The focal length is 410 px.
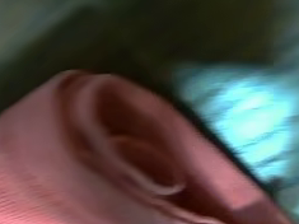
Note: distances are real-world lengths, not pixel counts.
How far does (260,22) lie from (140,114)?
0.107ft

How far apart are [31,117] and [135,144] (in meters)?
0.02

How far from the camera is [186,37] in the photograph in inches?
3.19

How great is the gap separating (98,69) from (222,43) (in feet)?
0.09

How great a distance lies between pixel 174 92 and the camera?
89 millimetres

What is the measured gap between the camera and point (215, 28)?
7.9 centimetres

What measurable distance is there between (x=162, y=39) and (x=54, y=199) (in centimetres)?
4.6

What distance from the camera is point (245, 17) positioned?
0.08 metres

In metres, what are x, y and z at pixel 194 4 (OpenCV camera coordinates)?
(0.009, -0.020, 0.077)

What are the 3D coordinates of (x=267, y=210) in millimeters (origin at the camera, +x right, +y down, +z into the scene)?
(30, 25, 100)

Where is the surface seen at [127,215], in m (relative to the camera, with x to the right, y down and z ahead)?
(-0.005, 0.025, 0.103)

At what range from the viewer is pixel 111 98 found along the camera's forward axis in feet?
0.30

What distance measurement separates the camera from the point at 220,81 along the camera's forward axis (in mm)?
84

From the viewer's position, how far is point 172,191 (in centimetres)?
9.8

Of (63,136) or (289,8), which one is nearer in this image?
(289,8)

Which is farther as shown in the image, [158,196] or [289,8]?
[158,196]

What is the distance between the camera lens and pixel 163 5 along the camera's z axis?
79 millimetres

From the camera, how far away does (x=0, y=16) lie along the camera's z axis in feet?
0.29

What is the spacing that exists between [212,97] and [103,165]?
0.03m

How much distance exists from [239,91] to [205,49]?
12mm

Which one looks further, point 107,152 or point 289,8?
point 107,152
